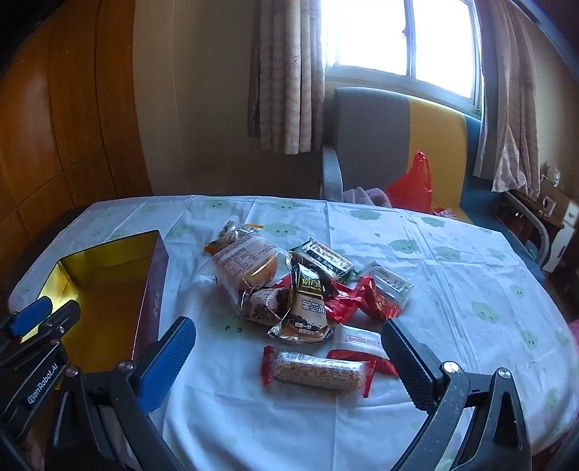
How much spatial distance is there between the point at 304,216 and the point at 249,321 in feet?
0.888

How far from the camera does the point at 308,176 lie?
4.542 ft

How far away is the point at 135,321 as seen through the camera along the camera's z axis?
0.251 m

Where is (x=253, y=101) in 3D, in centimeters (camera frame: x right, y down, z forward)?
(-20.2, -88.9, 107.6)

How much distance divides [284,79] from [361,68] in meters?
0.538

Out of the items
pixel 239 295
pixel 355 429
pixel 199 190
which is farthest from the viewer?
pixel 199 190

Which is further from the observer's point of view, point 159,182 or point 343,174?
point 159,182

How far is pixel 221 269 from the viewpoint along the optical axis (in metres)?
0.274

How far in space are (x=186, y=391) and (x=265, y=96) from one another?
1.193 m

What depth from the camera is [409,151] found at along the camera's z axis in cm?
91.5

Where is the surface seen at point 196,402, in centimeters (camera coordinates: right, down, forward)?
(-9.3, 15.2, 17.5)

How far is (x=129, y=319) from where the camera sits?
25.3cm

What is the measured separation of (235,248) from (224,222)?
0.173 meters

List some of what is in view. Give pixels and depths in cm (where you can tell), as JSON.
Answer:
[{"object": "tin", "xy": [105, 290], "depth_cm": 28.9}, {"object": "red plastic bag", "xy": [413, 185], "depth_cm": 66.0}, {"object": "grain bar", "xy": [318, 370], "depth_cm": 19.1}, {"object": "table", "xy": [452, 254], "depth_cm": 36.7}, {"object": "clear-wrapped bun", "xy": [250, 265]}, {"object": "black-and-gold packet", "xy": [308, 312], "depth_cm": 23.9}]

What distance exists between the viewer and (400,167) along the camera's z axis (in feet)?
3.158

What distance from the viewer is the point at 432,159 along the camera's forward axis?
902mm

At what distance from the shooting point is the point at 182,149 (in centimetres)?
138.7

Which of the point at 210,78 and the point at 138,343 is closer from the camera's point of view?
the point at 138,343
